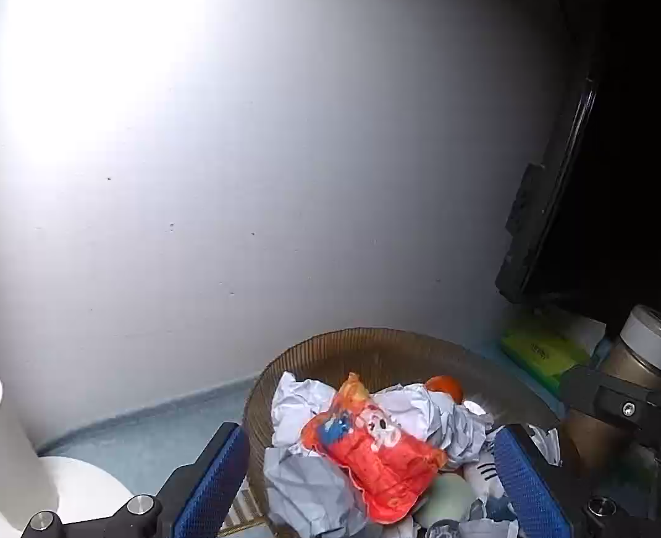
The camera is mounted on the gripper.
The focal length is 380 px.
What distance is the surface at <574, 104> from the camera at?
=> Around 8.3 in
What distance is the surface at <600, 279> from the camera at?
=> Around 11.6 in
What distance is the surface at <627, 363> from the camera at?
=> Around 8.6 in
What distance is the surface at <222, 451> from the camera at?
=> Around 3.6 in
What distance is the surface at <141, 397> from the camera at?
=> Around 10.3 in
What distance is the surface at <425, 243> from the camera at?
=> Around 13.7 in
